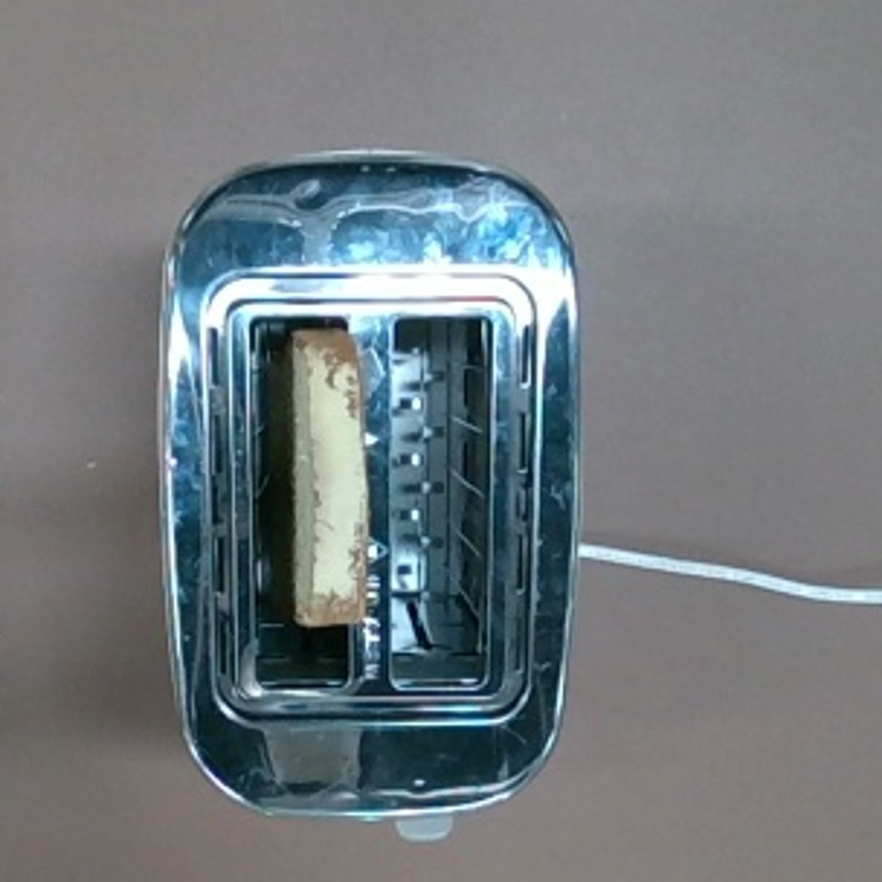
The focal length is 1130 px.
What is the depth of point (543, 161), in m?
0.566
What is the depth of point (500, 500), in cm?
42.2
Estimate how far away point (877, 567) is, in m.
0.603
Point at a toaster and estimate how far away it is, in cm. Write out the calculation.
Pixel: (378, 529)
Edges: (365, 154), (373, 816)
Apparent span = √((373 − 365)² + (816 − 154)²) = 662 px
Physical span ≈ 24.6 cm
Depth = focal length × physical span ÷ apparent span = 1130 × 24.6 ÷ 662 = 42.0 cm
